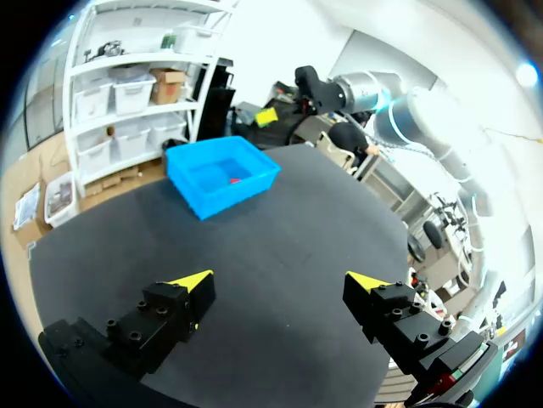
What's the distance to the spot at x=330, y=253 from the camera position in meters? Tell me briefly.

About 0.406 metres from the camera.

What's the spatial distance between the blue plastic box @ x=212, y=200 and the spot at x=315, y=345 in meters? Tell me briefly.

Close to 0.315 metres.

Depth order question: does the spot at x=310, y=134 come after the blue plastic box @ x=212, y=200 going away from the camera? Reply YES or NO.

YES

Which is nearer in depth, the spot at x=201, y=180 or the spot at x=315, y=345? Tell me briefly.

Closer: the spot at x=315, y=345

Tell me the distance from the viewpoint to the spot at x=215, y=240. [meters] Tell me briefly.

I'd estimate 0.308 metres.

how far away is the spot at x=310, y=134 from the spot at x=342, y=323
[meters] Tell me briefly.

I'd say 2.835 metres.

